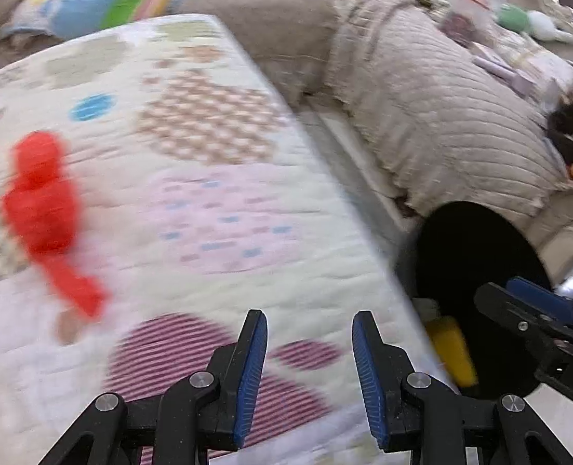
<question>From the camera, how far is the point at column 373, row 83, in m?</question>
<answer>0.878</answer>
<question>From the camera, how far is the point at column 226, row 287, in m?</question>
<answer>0.184</answer>
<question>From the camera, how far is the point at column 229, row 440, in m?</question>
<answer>0.065</answer>
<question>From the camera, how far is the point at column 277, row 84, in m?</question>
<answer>1.013</answer>
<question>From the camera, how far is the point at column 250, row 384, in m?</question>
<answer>0.086</answer>
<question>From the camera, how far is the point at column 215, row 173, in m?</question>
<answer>0.226</answer>
